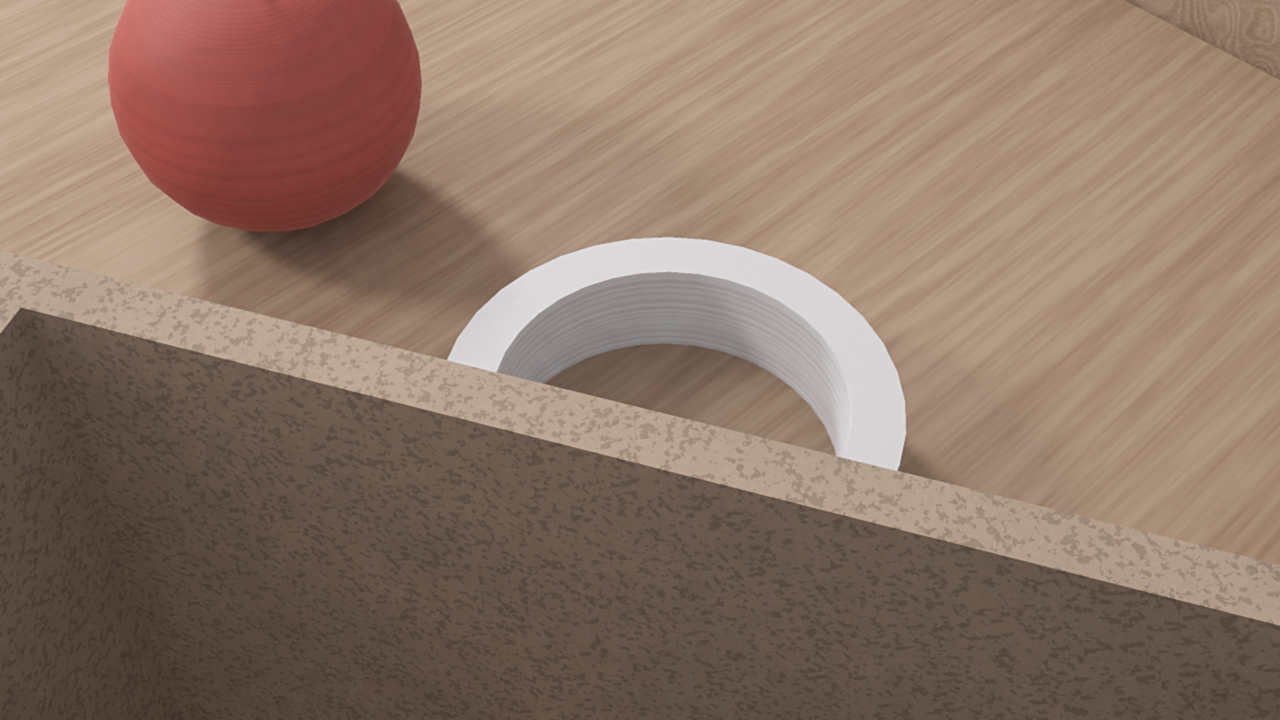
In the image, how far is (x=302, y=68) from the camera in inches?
13.96

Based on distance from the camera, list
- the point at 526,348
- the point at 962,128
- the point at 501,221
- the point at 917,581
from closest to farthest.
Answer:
the point at 917,581 → the point at 526,348 → the point at 501,221 → the point at 962,128

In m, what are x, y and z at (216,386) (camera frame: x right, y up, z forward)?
(-0.058, -0.004, 0.217)

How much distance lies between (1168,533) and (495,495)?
185 millimetres

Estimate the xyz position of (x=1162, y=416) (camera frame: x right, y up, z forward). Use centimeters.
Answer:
(12.0, -1.3, 36.5)

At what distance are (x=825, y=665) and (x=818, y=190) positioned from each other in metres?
0.21

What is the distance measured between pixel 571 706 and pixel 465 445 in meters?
0.06

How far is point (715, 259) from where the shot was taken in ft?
1.19

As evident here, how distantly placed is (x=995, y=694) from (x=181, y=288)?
0.800 ft

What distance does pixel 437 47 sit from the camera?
45.3 cm

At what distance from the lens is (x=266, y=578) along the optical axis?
0.25m

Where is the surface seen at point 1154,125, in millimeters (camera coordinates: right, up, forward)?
(141, 64, 435)

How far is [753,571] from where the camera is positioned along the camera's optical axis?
0.21m

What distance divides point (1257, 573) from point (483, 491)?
99 mm

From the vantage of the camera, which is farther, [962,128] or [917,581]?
[962,128]

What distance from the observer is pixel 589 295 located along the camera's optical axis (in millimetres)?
359

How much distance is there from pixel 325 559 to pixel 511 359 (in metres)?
0.11

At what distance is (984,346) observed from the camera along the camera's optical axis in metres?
0.38

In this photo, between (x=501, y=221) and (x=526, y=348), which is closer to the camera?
(x=526, y=348)

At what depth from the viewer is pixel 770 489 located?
199 millimetres

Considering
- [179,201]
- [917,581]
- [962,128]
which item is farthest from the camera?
[962,128]

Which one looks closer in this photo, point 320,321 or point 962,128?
point 320,321

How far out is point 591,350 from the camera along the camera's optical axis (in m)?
0.37
